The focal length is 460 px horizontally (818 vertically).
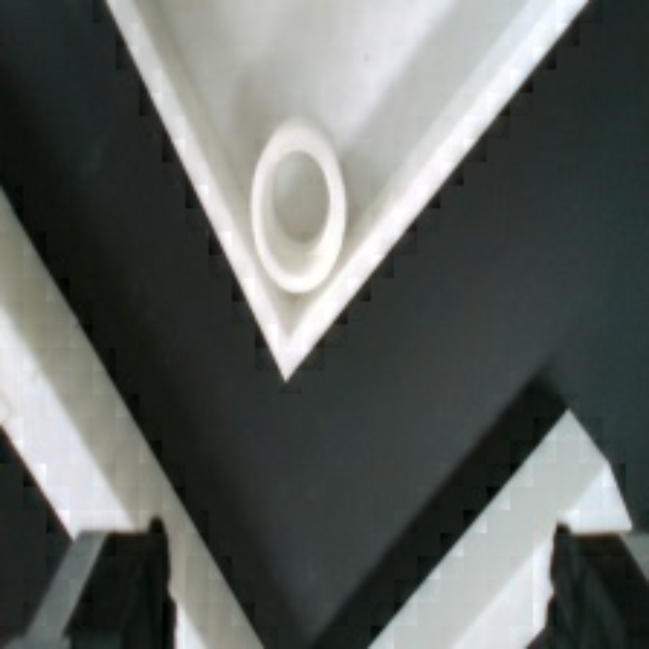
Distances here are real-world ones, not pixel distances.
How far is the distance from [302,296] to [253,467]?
5.7 cm

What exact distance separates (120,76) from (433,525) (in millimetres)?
168

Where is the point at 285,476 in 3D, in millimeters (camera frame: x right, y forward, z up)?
(-19, 202, -39)

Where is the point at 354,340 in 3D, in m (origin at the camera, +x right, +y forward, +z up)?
(0.011, 0.193, -0.005)

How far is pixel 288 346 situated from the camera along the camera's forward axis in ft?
0.534

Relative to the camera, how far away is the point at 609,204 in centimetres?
18.7

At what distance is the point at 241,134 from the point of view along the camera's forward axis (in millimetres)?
176

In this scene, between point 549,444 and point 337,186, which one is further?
point 549,444

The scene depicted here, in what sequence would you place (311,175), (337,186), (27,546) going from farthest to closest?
(27,546)
(311,175)
(337,186)

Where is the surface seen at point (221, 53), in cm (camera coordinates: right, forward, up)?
(-4.0, 17.1, 5.6)

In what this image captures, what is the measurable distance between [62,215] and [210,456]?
0.260 feet

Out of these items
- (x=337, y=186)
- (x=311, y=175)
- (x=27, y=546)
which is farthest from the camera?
(x=27, y=546)

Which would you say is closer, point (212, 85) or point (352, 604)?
point (212, 85)

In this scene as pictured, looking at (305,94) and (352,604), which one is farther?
(352,604)

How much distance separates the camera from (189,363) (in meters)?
0.191

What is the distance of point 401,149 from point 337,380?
6.0 cm

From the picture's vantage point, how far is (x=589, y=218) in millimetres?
188

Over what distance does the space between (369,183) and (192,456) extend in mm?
100

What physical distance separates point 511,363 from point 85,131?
18.0cm

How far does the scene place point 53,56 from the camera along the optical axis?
17.0 cm

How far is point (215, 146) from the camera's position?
0.171m

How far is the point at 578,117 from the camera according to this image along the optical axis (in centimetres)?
18.1

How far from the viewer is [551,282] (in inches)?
7.54
